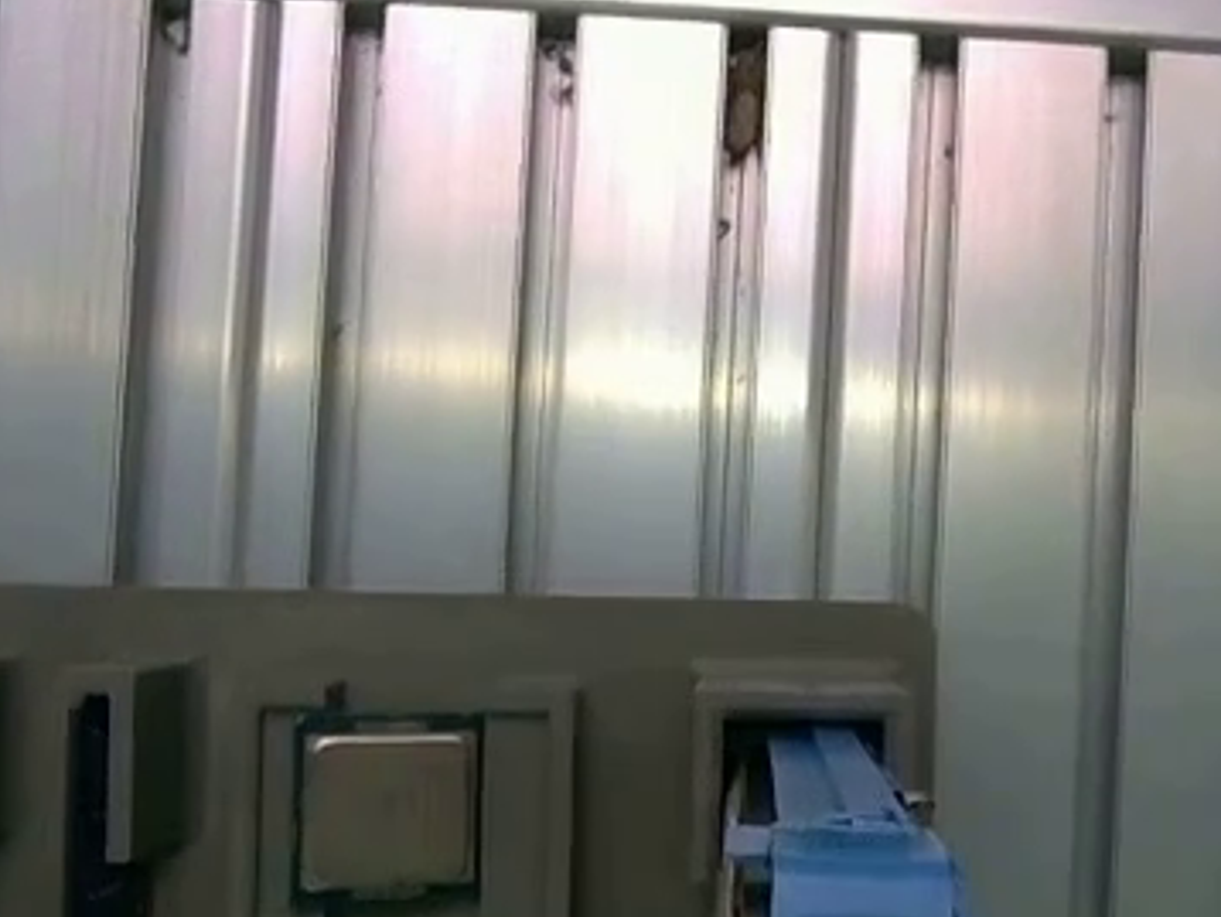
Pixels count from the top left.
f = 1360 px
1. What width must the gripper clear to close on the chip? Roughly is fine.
Close to 0.03 m.
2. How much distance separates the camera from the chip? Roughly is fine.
The depth is 0.26 m.
